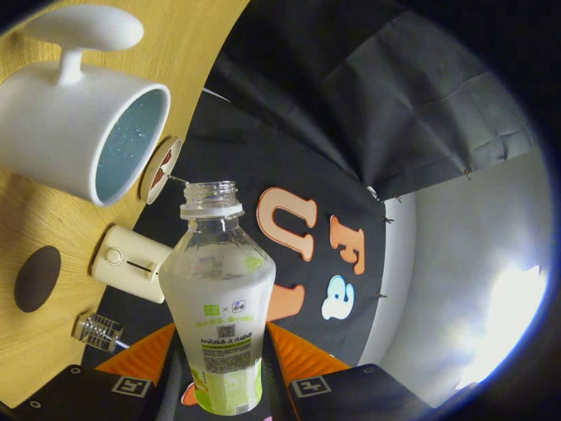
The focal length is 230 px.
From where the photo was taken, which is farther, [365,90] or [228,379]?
[365,90]

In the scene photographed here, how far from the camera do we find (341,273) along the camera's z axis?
100.3cm

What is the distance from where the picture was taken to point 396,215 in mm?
1803

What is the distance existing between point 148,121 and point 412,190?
1.772 meters

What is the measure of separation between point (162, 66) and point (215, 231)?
0.261 meters

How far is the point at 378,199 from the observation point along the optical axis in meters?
1.598

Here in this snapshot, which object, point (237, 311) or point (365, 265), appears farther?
point (365, 265)

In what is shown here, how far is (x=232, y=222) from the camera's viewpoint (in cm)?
10.2

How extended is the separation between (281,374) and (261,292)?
4.6cm

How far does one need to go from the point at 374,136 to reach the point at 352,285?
2.930 ft

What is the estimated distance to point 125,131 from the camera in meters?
0.093

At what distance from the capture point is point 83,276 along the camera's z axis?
25.1cm

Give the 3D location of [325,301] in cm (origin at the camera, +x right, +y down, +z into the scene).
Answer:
(20.7, 42.6, 87.2)

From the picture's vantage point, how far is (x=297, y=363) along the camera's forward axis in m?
0.085

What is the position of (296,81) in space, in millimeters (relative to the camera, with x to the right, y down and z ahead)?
(112, -658, 857)

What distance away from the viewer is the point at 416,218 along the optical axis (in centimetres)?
227.4

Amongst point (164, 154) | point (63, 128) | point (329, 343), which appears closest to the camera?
point (63, 128)

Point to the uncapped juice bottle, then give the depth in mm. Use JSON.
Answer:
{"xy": [220, 284], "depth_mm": 83}
